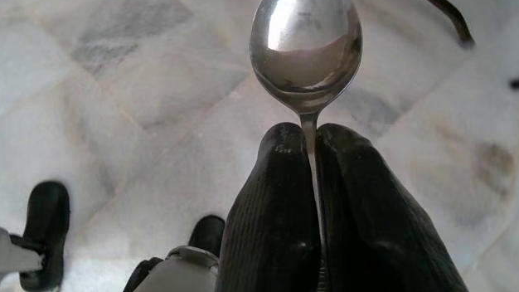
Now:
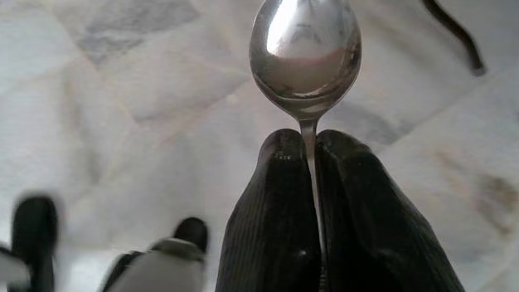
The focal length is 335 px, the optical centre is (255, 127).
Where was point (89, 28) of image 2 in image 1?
[82, 38]
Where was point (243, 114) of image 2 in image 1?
[248, 110]
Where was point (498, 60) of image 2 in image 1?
[484, 31]
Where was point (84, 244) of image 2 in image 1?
[108, 255]
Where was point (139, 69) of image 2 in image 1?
[139, 75]
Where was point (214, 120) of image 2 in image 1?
[220, 119]
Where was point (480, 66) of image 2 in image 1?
[469, 39]
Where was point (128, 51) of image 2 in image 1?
[124, 57]
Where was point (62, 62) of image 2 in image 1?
[58, 76]
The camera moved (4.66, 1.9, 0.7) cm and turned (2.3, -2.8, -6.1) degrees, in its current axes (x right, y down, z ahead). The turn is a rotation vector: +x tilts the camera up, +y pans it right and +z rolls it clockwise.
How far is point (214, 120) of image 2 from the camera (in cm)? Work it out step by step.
In image 1: (220, 119)
Lens distortion: small
Without the rotation = (220, 119) rotated by (-2.3, 2.8, 6.1) degrees = (237, 130)
Disparity in x = 237 − 214 = 23 px
Pixels from centre = 237 − 255 = -18 px
Depth = (focal length × move right − pixels from centre × move ahead) / disparity = (335 × 4.66 − (-18) × 0.7) / 23 = (1561.1 − (-12.6)) / 23 = 1573.7 / 23 = 68.4 cm
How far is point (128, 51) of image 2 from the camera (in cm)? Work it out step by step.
In image 1: (124, 57)
Lens distortion: small
Without the rotation = (124, 57) rotated by (-2.3, 2.8, 6.1) degrees = (151, 60)
Disparity in x = 151 − 128 = 23 px
Pixels from centre = 151 − 255 = -104 px
Depth = (focal length × move right − pixels from centre × move ahead) / disparity = (335 × 4.66 − (-104) × 0.7) / 23 = (1561.1 − (-72.8)) / 23 = 1633.9 / 23 = 71.0 cm
